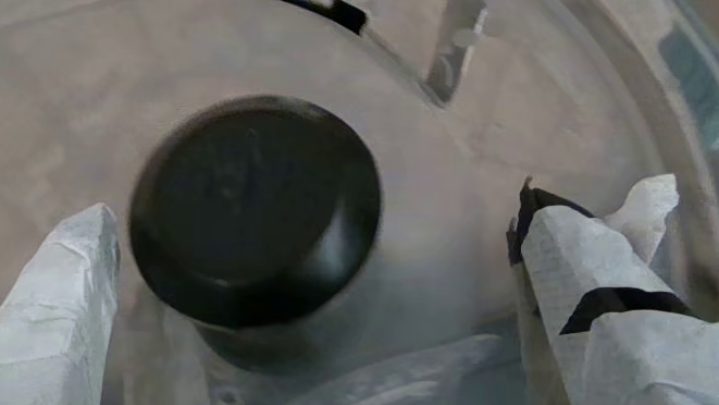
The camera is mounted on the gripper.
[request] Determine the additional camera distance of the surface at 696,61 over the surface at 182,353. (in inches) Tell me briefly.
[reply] Around 2.1 inches, I think.
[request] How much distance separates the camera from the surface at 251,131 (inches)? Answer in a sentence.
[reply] Its depth is about 3.7 inches.
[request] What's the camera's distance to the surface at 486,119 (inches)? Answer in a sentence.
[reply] The surface at 486,119 sits about 5.9 inches away.
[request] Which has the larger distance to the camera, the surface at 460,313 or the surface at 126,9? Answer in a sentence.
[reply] That's the surface at 126,9.
